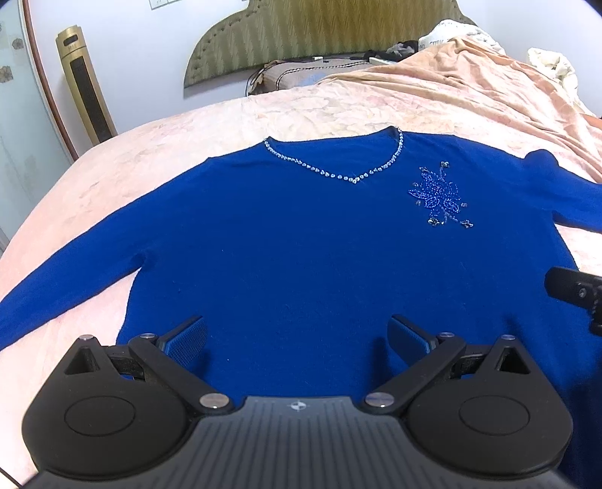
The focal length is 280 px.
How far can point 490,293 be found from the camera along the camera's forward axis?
0.17 meters

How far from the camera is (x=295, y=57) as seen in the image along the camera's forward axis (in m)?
1.21

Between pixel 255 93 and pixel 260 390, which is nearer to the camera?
pixel 260 390

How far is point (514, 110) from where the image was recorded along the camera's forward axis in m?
0.37

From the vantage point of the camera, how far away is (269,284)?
201mm

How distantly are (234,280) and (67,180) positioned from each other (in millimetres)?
575

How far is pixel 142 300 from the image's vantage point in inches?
7.97

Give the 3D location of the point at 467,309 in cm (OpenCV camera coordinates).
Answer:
(11.3, 4.0, 16.3)

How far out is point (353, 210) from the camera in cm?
24.4

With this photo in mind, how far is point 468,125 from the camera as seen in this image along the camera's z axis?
0.37 metres

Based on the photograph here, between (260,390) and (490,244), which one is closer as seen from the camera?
(260,390)

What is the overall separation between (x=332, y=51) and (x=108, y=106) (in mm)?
1233

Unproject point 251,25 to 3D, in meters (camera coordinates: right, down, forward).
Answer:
(-0.240, -1.111, 1.033)

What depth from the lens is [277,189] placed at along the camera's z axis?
282mm

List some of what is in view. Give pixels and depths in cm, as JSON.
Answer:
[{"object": "blue sweater", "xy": [301, 256], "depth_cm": 21.5}]

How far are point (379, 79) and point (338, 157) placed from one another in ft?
1.33

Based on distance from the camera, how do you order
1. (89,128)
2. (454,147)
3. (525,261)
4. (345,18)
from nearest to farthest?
(525,261)
(454,147)
(89,128)
(345,18)

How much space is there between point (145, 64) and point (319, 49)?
0.91 meters
